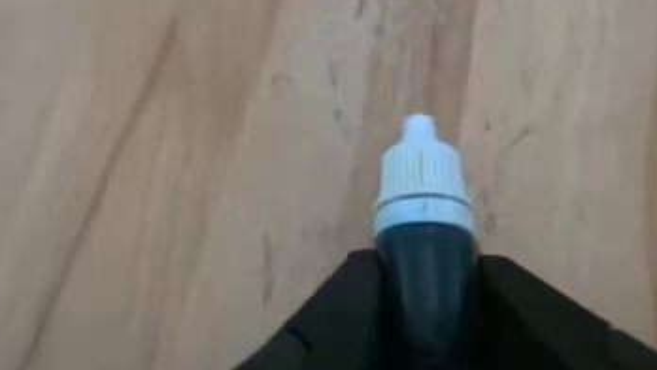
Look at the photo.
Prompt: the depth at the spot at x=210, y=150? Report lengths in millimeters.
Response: The spot at x=210, y=150 sits about 125 millimeters away.

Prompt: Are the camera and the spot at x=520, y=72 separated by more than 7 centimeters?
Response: Yes.

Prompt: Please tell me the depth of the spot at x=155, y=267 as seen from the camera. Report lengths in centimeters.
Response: It's about 11.6 centimeters away.

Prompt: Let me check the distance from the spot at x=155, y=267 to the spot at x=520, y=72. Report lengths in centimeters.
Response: They're about 8.1 centimeters apart.

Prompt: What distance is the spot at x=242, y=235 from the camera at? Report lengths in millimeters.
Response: It's 116 millimeters away.

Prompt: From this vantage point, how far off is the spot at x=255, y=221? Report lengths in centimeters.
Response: Approximately 11.7 centimeters.

